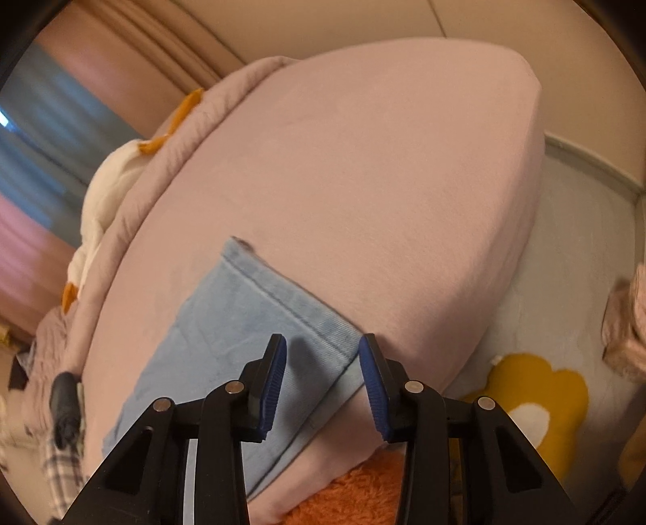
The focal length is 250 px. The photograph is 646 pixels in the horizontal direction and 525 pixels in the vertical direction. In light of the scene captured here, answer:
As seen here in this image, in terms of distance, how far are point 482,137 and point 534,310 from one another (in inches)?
21.12

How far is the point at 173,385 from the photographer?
0.175m

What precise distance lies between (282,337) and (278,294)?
43 mm

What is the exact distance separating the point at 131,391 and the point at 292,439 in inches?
10.65

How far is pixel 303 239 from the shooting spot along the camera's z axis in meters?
0.169

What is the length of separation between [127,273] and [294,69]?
60.7 cm

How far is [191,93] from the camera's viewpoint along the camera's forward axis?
0.576 m

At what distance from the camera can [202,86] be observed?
0.983 metres

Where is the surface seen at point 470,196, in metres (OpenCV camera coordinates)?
(0.087, -0.048, 0.122)

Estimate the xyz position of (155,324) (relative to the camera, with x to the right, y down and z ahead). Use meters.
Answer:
(-0.199, 0.056, 0.247)

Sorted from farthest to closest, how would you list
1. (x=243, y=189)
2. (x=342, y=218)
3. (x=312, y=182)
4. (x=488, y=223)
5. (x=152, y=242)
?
(x=152, y=242) → (x=243, y=189) → (x=312, y=182) → (x=342, y=218) → (x=488, y=223)

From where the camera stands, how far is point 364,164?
0.170 meters

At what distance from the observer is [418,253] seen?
124mm

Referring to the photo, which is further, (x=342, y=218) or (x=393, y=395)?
(x=342, y=218)

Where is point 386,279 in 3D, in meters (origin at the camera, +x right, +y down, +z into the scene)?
(0.033, 0.001, 0.126)

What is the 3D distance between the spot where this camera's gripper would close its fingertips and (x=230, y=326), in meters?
0.073

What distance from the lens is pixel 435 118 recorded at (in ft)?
0.514

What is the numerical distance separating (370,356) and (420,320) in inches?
1.40

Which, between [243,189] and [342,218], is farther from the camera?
[243,189]

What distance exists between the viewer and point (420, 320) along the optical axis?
114mm

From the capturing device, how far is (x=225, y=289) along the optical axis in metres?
0.180

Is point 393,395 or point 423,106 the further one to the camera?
point 423,106

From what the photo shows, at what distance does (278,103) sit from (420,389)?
441 millimetres

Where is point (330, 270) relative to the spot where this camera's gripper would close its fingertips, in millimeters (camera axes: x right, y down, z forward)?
(3, -40, 17)

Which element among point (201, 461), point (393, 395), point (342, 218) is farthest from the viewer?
point (342, 218)

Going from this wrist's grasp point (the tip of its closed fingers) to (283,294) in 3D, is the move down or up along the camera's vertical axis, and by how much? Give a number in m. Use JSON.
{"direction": "up", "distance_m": 0.026}

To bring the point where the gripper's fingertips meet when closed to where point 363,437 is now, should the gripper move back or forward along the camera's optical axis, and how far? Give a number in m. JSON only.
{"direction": "back", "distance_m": 0.025}
